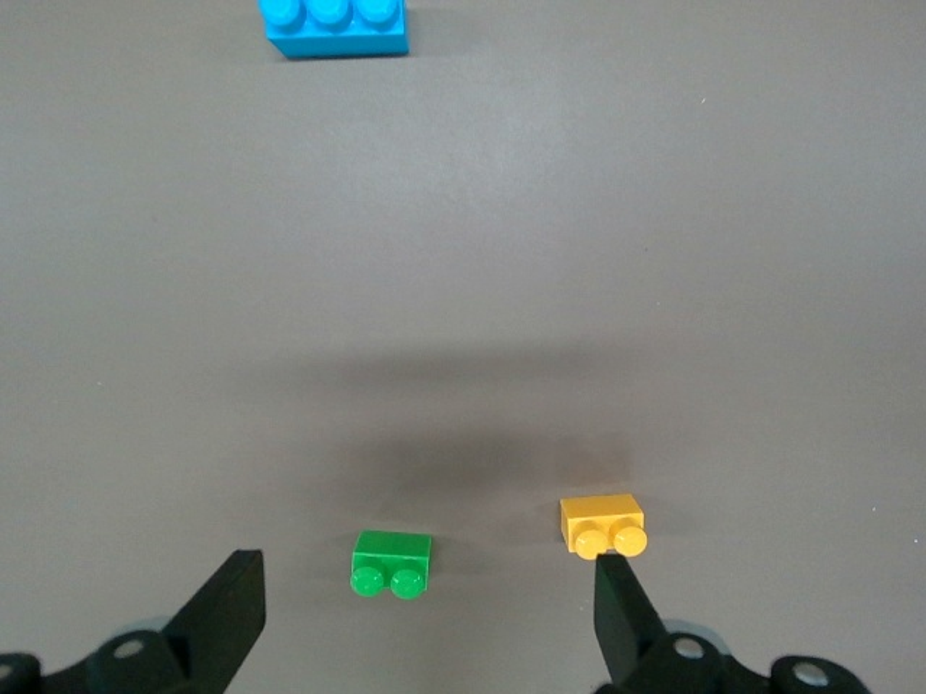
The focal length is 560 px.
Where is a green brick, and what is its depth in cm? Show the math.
Pixel: (394, 560)
Endpoints: (352, 562), (428, 567)
Size in the image = sqrt((428 - 352)^2 + (567 - 562)^2) = 76 px
True size: about 6.2 cm
Distance = focal length * true size / size in the image = 560 * 6.2 / 76 = 45.7 cm
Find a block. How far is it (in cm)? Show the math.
Pixel: (304, 28)
Endpoints: (265, 29), (405, 29)
Size in the image = 405 - 265 = 140 px
True size: about 9.4 cm
Distance = focal length * true size / size in the image = 560 * 9.4 / 140 = 37.6 cm
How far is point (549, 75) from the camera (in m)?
0.419
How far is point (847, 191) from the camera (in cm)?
44.0
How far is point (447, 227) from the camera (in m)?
0.440
